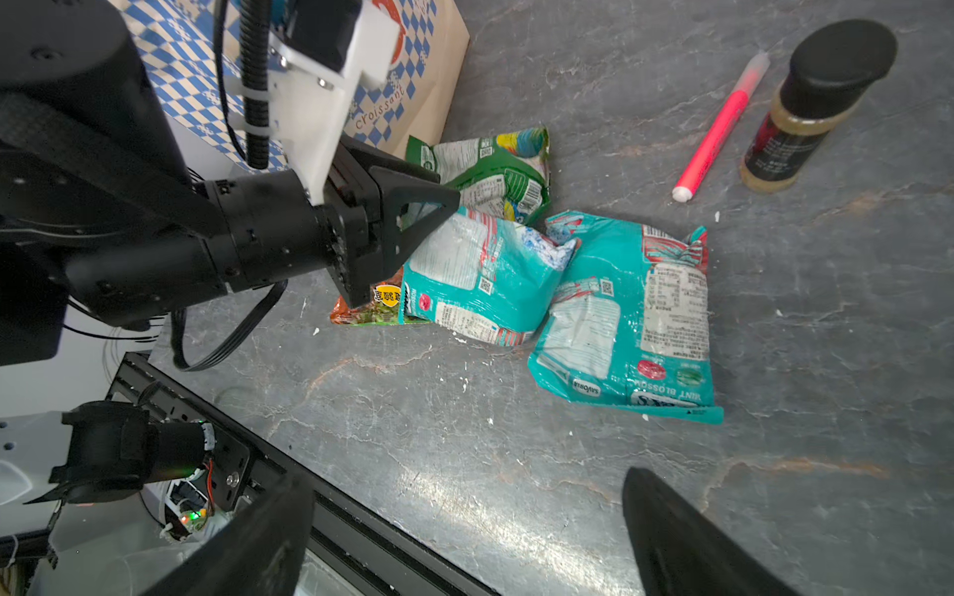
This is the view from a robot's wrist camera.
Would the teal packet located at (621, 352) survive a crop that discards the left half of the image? yes
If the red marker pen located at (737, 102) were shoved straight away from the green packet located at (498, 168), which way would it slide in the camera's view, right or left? right
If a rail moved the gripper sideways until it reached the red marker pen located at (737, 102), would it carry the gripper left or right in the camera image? right
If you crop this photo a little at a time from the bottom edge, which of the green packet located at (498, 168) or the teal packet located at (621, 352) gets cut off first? the teal packet
